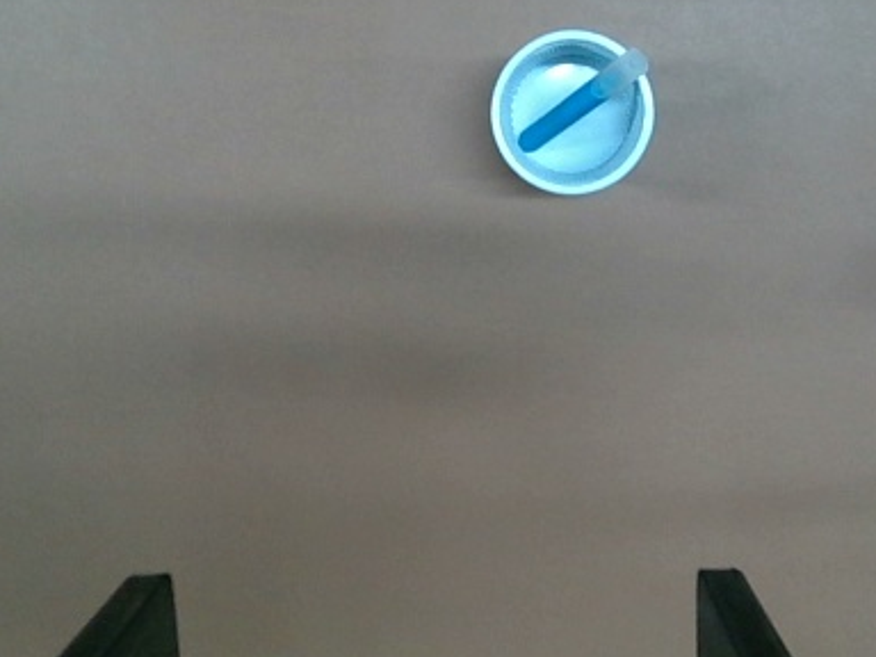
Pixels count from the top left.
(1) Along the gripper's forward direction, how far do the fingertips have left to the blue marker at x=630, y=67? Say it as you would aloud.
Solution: Thirteen inches
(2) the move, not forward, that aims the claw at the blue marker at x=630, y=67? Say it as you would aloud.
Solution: Right: three inches, up: five inches
